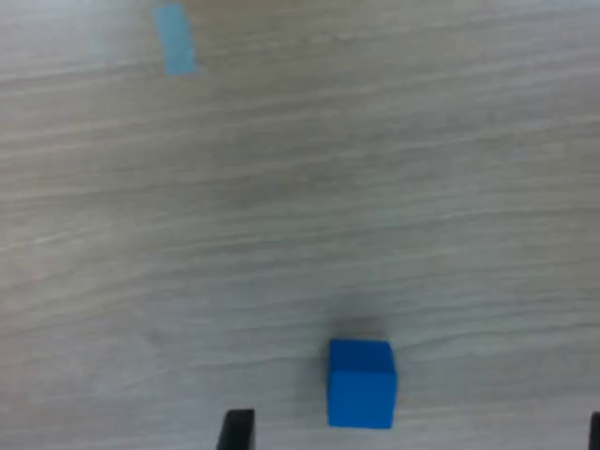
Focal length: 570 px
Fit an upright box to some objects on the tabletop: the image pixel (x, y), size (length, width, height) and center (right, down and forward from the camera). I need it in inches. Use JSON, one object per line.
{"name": "blue cube", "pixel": [363, 377], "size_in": [1.0, 1.0, 1.1], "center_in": [0.9, 2.5, 9.2]}

